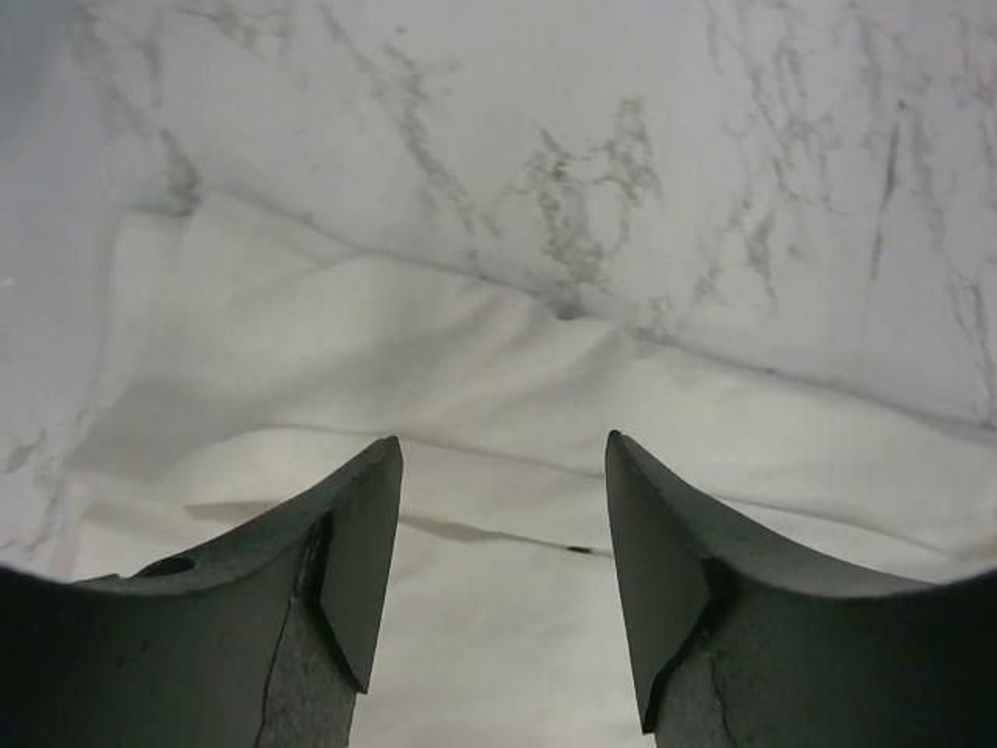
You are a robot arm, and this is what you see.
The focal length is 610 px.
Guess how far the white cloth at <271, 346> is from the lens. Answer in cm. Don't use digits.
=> Twenty-five centimetres.
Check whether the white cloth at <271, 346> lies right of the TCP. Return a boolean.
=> False
